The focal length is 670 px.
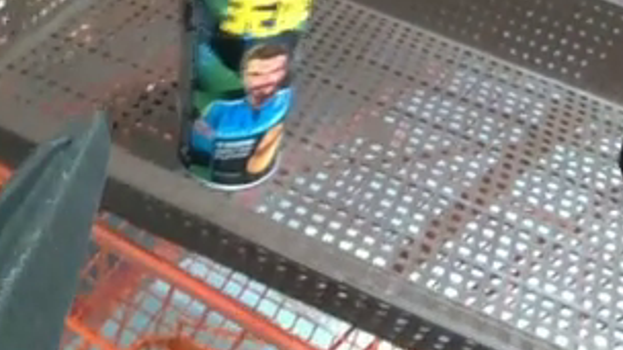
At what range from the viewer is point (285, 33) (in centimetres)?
35.2

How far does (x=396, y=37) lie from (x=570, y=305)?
25.7cm

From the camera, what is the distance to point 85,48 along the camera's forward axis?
0.491 m

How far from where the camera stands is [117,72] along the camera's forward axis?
481mm

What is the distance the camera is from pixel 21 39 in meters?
0.479

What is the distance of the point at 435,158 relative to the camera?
472 millimetres

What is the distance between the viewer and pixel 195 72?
1.235 ft

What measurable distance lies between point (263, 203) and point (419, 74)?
0.182m

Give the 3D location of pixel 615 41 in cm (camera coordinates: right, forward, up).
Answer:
(23.2, 51.6, 10.2)

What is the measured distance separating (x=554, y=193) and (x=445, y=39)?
167 millimetres

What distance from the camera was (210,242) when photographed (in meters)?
0.347

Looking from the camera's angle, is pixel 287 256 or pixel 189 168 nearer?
pixel 287 256

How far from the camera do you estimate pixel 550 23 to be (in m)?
0.530

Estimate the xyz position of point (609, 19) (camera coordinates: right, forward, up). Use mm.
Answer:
(225, 510, 117)

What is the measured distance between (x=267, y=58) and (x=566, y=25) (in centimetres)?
28.1

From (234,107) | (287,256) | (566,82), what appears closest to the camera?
(287,256)

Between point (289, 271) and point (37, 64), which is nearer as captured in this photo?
point (289, 271)

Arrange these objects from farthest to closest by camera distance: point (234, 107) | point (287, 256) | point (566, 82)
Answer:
point (566, 82)
point (234, 107)
point (287, 256)

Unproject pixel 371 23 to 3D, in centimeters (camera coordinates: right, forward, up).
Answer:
(5.0, 56.2, 12.5)

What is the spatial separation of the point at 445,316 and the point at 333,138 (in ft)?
0.647

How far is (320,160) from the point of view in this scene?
1.486 ft

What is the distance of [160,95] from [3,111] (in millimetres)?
140
